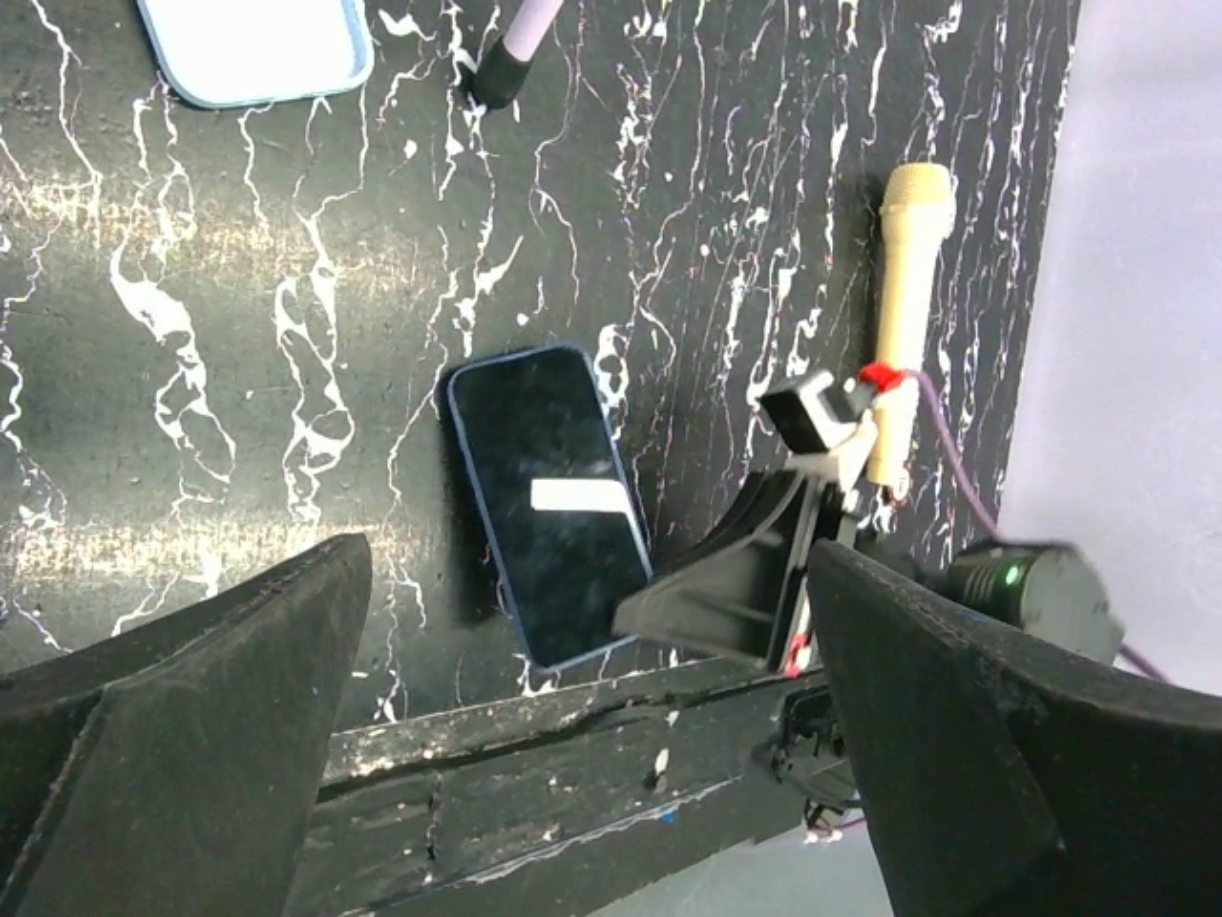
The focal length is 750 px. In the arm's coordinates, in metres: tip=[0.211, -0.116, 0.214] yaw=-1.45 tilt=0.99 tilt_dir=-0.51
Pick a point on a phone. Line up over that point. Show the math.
Phone: at (554, 497)
Where the gripper would land: (258, 459)
Error right in the picture ≈ 0.123 m
Error up in the picture ≈ -0.025 m
Picture right, in the arm's axes = (cos(yaw), sin(yaw)) = (cos(-1.45), sin(-1.45)) = (0.121, -0.993)
Picture up, in the arm's axes = (-sin(yaw), cos(yaw)) = (0.993, 0.121)
Move = error right × picture right + error up × picture up = 0.123 × (0.121, -0.993) + (-0.025) × (0.993, 0.121) = (-0.010, -0.125) m
Target = tip + move = (0.211, -0.116) + (-0.010, -0.125) = (0.201, -0.241) m
Length of the move = √((-0.010)² + (-0.125)²) = 0.125 m
Lined up before moving (within 0.02 m)? 0.125 ≥ 0.02, so no
